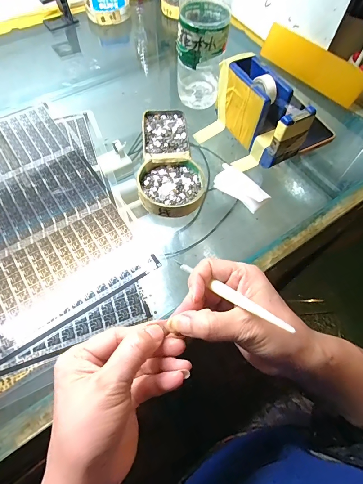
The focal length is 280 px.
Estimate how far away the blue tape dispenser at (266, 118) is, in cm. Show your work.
Edge pixels: (223, 66), (303, 142)
True span ≈ 14.4 cm
Span in pixels = √((303 - 223)² + (142 - 66)²) = 110 px
Depth = focal length · true span / span in pixels = 280 · 14.4 / 110 = 36.7 cm
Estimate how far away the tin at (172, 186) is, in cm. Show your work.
Edge pixels: (137, 188), (205, 188)
True span ≈ 8.4 cm
Span in pixels = 205 - 137 = 68 px
Depth = focal length · true span / span in pixels = 280 · 8.4 / 68 = 34.6 cm
